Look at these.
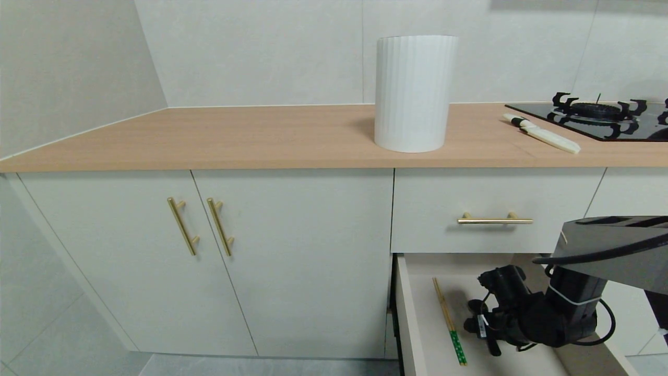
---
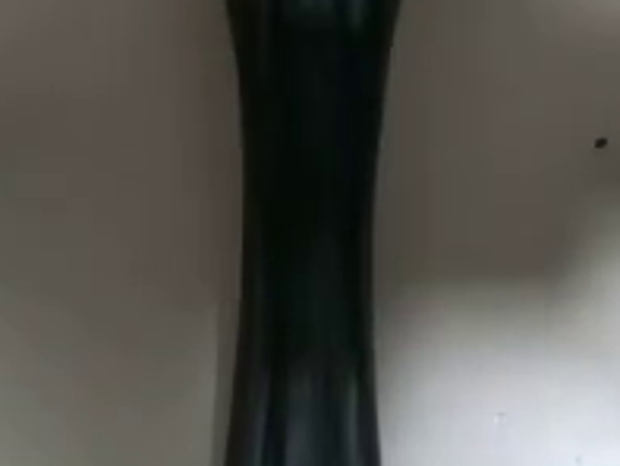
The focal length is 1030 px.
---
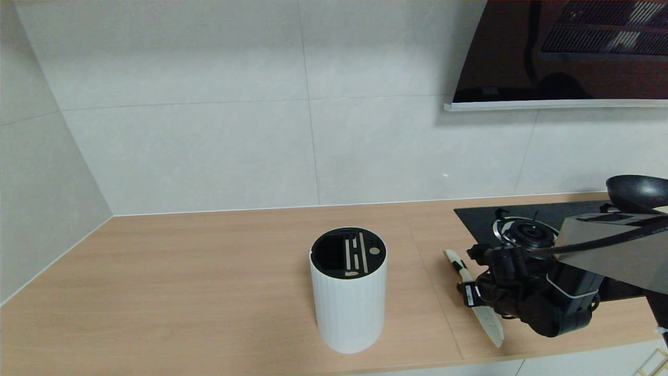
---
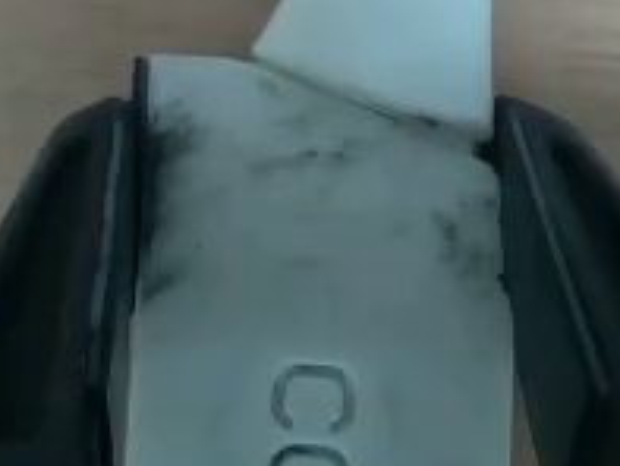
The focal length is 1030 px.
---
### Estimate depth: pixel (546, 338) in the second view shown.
about 14.0 cm

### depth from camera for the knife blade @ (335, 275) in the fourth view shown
about 11.2 cm

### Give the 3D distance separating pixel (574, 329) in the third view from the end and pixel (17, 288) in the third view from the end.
about 7.4 cm

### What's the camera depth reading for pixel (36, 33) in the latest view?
about 12.4 cm

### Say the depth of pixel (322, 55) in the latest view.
about 11.4 cm

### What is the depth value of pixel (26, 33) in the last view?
about 12.4 cm

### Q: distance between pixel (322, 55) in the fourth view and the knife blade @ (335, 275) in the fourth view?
about 2.5 cm

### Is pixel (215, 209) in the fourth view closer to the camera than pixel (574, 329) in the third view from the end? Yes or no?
yes

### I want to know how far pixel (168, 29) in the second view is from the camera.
about 12.8 cm

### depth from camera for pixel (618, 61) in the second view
about 13.3 cm

